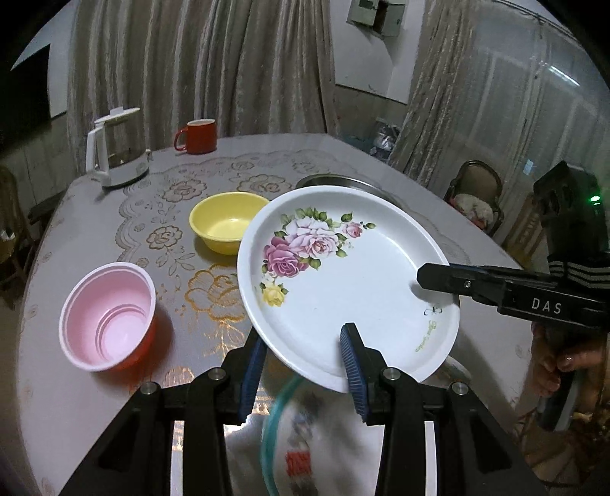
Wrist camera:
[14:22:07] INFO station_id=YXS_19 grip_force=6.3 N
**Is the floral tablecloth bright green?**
No, it's greyish with gold flowers.

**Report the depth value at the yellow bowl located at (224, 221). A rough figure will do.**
33cm.

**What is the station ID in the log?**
YXS_19

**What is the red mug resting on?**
The red mug is on the table.

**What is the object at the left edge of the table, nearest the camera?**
It is a pink bowl.

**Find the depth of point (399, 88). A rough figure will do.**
200cm.

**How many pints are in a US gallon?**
8 pints

